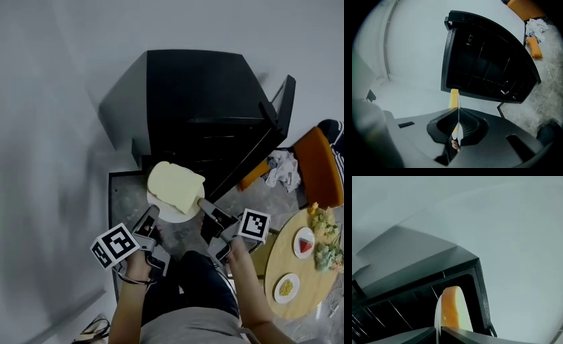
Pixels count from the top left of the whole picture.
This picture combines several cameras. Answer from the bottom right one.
Of the spot at <414, 197> and the spot at <489, 269>, nearest the camera position is the spot at <414, 197>.
The range from the camera to the spot at <509, 271> is 67.8 centimetres.
The distance from the camera to the spot at <487, 327> is 35.4 centimetres.
The spot at <418, 246> is at a depth of 55.3 centimetres.
The depth of the spot at <503, 242> is 61.5 centimetres.
In camera coordinates, the spot at <476, 290> has a depth of 29.7 centimetres.
A straight line from the spot at <489, 269> to the spot at <414, 197> would be 61.6 centimetres long.
The segment joining the spot at <418, 246> and the spot at <503, 242> has a length of 52.3 centimetres.
